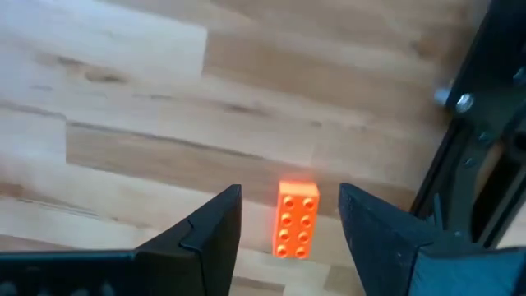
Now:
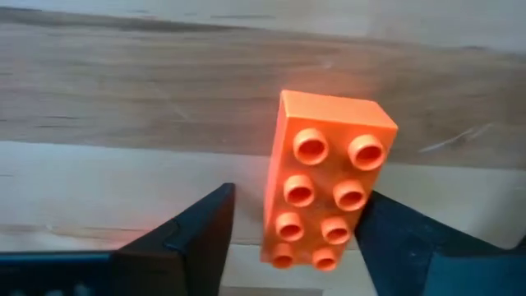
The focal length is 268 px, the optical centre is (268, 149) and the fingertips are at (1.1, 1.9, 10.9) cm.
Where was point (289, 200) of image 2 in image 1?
[283, 223]
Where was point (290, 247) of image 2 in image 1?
[285, 245]
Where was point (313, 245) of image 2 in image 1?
[294, 244]
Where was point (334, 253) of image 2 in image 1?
[304, 249]
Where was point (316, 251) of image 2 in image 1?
[296, 247]
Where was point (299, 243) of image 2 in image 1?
[288, 243]
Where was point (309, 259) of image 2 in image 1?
[293, 251]
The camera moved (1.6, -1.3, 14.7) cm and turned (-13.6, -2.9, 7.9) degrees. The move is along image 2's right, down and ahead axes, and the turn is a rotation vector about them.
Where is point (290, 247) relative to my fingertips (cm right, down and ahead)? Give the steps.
In image 1: (285, 245)
Lens distortion: small
Without the rotation = (285, 245) rotated by (13.6, 2.9, -7.9) degrees = (306, 174)
Disparity in y = 174 - 247 = -73 px
Pixels from centre = 174 - 149 = 25 px
Depth = (focal length × move down - pixels from centre × move ahead) / disparity = (268 × (-1.3) - 25 × 14.7) / (-73) = (-348.4 - 367.5) / (-73) = -715.9 / (-73) = 9.8 cm
Right of the camera = (x - centre x) × depth / focal length = (290 - 268) × 9.8 / 268 = 0.8 cm
Down from the camera = (y - centre y) × depth / focal length = (247 - 149) × 9.8 / 268 = 3.6 cm
Offset = (right, down, depth) - fingertips = (0.8, 3.6, 9.8) - (1.1, 1.9, 10.9) = (-0.3, 1.7, -1.1) cm
Between the fingers? maybe
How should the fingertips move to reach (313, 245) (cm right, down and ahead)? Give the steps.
In image 1: (294, 244)
Lens distortion: small
Without the rotation = (294, 244) rotated by (13.6, 2.9, -7.9) degrees = (314, 172)
Disparity in y = 172 - 245 = -73 px
Pixels from centre = 172 - 149 = 23 px
Depth = (focal length × move down - pixels from centre × move ahead) / disparity = (268 × (-1.3) - 23 × 14.7) / (-73) = (-348.4 - 338.1) / (-73) = -686.5 / (-73) = 9.4 cm
Right of the camera = (x - centre x) × depth / focal length = (313 - 268) × 9.4 / 268 = 1.6 cm
Down from the camera = (y - centre y) × depth / focal length = (245 - 149) × 9.4 / 268 = 3.4 cm
Offset = (right, down, depth) - fingertips = (1.6, 3.4, 9.4) - (1.1, 1.9, 10.9) = (0.5, 1.5, -1.5) cm
Between the fingers? yes
